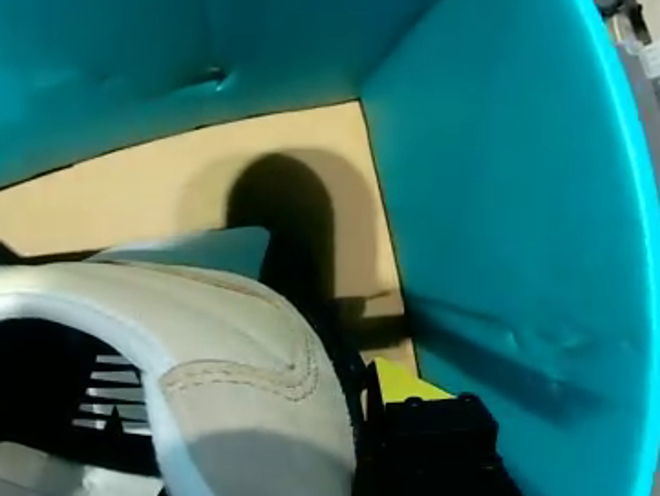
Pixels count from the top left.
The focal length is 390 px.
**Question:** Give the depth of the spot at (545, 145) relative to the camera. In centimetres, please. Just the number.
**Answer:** 7.7

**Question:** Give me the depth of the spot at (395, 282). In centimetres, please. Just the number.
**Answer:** 18.8

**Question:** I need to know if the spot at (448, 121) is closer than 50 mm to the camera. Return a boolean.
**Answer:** False

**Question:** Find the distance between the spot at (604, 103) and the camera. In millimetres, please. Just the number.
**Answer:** 57

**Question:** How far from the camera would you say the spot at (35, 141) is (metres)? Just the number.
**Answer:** 0.115

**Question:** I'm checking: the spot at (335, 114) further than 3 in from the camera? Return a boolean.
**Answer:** True

